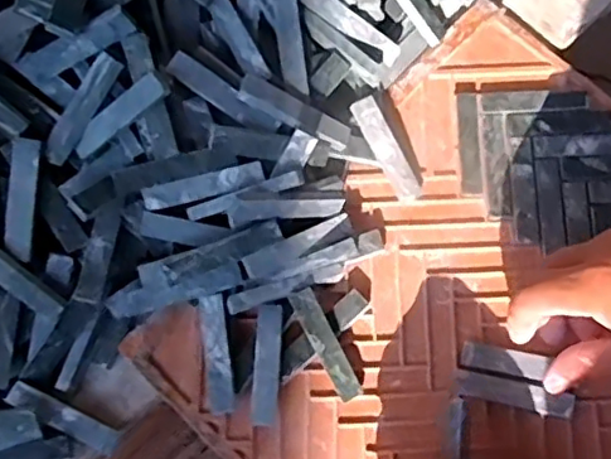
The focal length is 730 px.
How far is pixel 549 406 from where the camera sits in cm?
36.1

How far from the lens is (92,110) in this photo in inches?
15.22

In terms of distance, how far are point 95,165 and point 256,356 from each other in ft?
0.438

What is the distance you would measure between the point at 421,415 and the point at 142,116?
0.211 m

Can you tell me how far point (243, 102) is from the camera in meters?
0.387

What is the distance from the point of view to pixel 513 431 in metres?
0.366

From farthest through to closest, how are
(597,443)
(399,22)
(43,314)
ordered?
1. (399,22)
2. (43,314)
3. (597,443)

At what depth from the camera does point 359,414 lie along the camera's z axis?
1.256 ft

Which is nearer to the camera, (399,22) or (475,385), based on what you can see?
(475,385)

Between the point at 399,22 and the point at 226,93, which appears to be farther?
the point at 399,22

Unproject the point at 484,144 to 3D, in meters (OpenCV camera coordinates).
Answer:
(0.102, -0.049, 0.407)

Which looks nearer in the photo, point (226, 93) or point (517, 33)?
point (226, 93)

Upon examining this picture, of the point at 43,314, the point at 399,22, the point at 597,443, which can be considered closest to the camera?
the point at 597,443

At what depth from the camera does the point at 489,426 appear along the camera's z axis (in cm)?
36.8

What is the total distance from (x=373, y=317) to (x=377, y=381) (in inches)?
1.38

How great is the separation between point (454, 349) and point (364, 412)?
0.193 feet

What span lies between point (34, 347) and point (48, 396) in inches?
1.05

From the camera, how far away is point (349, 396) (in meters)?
0.378

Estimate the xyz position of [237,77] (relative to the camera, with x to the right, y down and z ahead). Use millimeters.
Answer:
(-35, -80, 396)

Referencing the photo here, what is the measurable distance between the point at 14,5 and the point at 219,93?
0.332 feet

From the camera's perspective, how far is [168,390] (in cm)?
39.4

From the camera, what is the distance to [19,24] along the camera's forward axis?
37.7 centimetres

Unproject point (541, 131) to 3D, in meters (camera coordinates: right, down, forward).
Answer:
(0.135, -0.056, 0.404)
